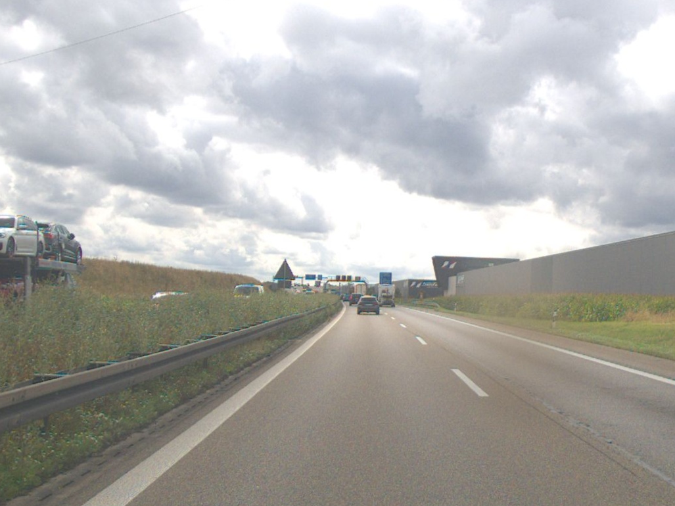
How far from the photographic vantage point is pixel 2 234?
34.8m

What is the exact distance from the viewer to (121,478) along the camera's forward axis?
8971mm

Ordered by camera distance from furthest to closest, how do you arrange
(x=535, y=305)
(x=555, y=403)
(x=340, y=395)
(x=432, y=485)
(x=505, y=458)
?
(x=535, y=305)
(x=340, y=395)
(x=555, y=403)
(x=505, y=458)
(x=432, y=485)

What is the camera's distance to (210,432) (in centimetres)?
1191

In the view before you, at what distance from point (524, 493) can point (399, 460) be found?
1.83 metres

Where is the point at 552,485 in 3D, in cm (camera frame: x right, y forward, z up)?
(178, 863, -183)

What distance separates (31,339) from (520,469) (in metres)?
6.50

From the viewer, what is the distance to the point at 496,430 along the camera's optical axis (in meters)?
12.0

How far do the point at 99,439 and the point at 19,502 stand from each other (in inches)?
92.8

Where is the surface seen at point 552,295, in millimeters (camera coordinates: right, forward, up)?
(16102, 78645, -3024)

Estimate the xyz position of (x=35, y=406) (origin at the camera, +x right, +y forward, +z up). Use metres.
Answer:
(-2.47, 8.80, -1.20)

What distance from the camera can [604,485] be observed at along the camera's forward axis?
8578 millimetres

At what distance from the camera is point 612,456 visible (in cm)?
1014

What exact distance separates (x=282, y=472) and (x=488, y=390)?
8.71 metres

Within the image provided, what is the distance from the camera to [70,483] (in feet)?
29.5

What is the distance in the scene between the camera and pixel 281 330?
3338 cm

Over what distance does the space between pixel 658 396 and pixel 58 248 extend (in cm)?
2784

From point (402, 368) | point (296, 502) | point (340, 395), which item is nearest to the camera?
point (296, 502)

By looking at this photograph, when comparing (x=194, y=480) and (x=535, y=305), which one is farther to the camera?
(x=535, y=305)

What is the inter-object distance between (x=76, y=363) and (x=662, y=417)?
749 centimetres

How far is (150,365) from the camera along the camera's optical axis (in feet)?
42.9

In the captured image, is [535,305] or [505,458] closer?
[505,458]

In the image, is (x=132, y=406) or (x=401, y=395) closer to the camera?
(x=132, y=406)
